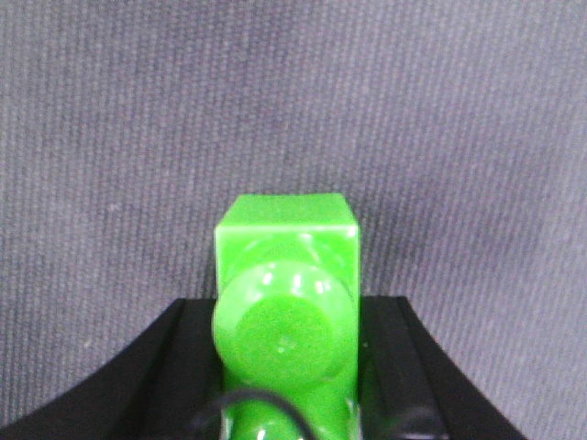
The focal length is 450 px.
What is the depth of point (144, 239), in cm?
14.7
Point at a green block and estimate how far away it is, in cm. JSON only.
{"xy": [286, 323], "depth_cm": 8.6}
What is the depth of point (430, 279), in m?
0.147
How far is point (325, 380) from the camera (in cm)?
9.1
